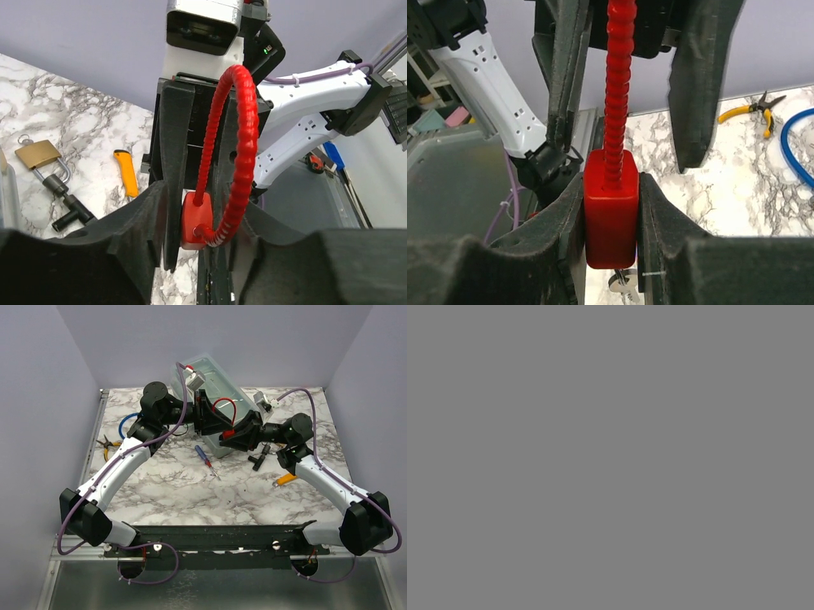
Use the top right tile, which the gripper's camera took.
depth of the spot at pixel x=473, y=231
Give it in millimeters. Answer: 639
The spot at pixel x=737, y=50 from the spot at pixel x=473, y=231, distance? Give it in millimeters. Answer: 675
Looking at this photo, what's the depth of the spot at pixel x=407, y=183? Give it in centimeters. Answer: 82.5
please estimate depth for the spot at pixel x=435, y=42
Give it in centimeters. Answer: 40.2
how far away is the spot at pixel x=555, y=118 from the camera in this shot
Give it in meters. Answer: 0.090
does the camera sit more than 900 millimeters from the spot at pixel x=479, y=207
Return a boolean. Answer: False
